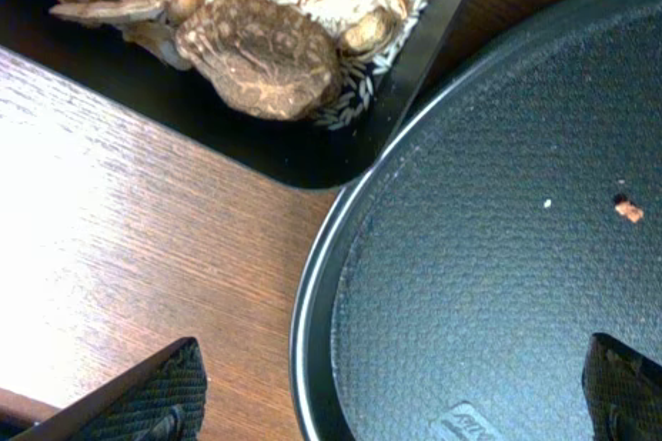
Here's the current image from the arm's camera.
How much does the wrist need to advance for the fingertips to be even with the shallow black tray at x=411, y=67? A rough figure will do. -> Approximately 9 cm.
